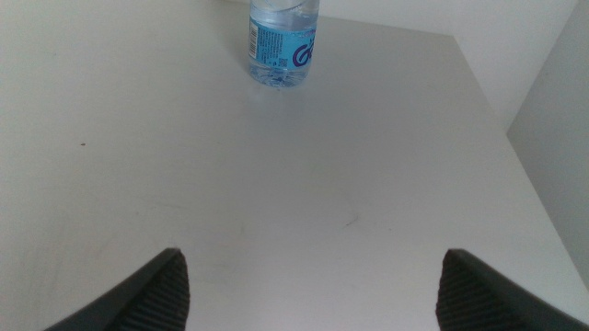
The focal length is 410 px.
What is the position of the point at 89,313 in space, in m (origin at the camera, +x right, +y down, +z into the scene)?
(-0.039, 0.028, 0.081)

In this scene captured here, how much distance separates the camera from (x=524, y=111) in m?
0.682

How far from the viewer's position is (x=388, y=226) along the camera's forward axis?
30.5cm

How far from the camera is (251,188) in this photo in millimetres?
318

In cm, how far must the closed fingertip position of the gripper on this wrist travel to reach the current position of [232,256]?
15.6

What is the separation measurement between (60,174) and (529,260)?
1.124 feet

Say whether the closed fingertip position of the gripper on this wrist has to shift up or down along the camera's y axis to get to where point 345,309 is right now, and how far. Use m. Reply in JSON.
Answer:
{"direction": "down", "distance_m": 0.052}

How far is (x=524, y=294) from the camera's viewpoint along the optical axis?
89 mm

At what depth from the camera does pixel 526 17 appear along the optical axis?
589mm

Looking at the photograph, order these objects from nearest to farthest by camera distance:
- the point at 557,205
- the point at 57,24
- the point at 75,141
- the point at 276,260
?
the point at 276,260 → the point at 75,141 → the point at 57,24 → the point at 557,205

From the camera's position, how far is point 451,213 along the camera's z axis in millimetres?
326

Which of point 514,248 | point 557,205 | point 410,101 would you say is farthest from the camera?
point 557,205

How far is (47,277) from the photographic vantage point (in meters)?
0.239

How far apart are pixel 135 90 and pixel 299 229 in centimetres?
22.5

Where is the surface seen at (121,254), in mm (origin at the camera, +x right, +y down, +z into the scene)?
(-103, 53, 258)

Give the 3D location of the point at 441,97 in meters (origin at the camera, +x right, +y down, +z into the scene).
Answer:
(0.173, -0.079, 0.473)

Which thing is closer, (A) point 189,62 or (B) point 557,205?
(A) point 189,62

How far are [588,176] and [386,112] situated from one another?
0.285 m

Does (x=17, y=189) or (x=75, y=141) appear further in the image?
(x=75, y=141)

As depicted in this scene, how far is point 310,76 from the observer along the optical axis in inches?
18.61

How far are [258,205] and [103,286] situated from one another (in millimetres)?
114

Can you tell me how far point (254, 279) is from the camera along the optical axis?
0.256 metres

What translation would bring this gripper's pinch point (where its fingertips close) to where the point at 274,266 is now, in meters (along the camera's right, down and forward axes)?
(-0.016, 0.031, 0.146)

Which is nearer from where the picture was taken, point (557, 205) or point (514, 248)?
point (514, 248)

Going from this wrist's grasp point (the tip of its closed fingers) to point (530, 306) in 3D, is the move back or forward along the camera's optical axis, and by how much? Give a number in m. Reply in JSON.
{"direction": "back", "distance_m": 0.035}

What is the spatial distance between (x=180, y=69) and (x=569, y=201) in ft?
1.673

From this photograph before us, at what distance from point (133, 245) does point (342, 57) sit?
1.174 ft
